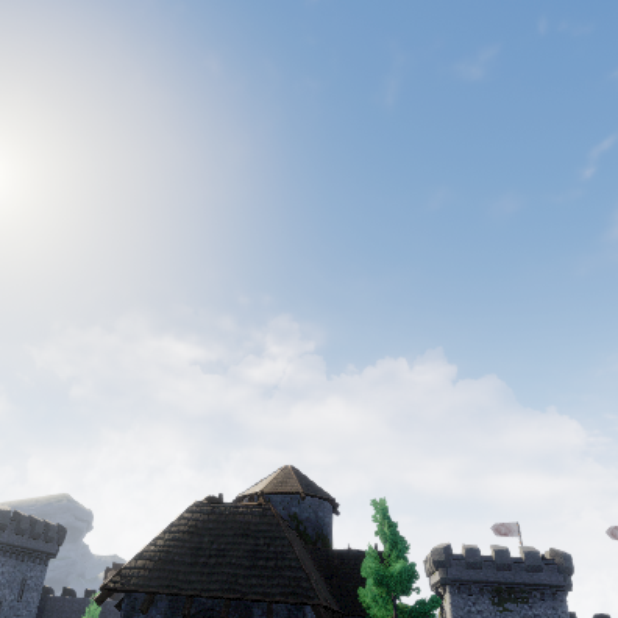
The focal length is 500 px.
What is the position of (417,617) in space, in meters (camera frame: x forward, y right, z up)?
(16.75, 3.50, -10.42)

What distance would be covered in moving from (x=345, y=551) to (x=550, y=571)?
95.8ft

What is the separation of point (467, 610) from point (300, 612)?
39.1 metres

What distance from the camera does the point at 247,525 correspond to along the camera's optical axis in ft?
56.0

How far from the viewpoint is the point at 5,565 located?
43206 mm

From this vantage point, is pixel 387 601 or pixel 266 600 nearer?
pixel 266 600

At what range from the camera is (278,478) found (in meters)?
29.9

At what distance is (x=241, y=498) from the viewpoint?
29.8 metres

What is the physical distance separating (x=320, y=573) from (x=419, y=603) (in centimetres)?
969

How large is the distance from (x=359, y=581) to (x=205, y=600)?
13294 mm

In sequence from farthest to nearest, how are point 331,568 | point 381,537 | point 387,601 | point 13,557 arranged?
point 13,557 > point 331,568 > point 381,537 > point 387,601

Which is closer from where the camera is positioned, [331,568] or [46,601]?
[331,568]

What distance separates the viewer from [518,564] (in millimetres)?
47303

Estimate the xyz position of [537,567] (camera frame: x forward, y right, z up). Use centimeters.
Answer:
(4669, 2016, -2355)

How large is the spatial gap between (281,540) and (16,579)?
43933mm

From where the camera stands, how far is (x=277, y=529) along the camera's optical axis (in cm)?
1685

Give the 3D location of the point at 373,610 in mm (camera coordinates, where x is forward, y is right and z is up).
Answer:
(16761, 2066, -10314)

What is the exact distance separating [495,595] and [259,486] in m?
30.0

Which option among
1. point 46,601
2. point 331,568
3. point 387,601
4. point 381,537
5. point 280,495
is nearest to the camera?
point 387,601

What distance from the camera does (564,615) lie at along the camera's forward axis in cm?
4531

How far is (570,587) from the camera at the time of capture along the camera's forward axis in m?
46.2

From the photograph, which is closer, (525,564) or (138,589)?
(138,589)

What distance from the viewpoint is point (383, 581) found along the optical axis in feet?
57.4
